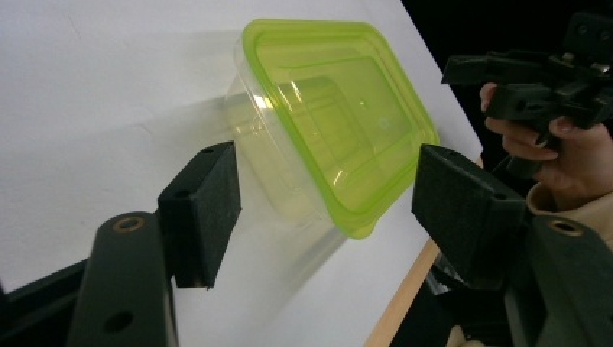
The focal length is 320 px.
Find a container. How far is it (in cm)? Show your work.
Pixel: (347, 169)
Edges: (268, 19), (382, 214)
Size in pixels = sqrt((382 - 268)**2 + (214 - 19)**2) = 226 px
Real size ~ 11.0 cm
Depth = focal length * real size / size in pixels = 320 * 11.0 / 226 = 15.6 cm
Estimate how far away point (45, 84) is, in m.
0.125
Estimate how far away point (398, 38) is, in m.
0.426
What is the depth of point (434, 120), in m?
0.398
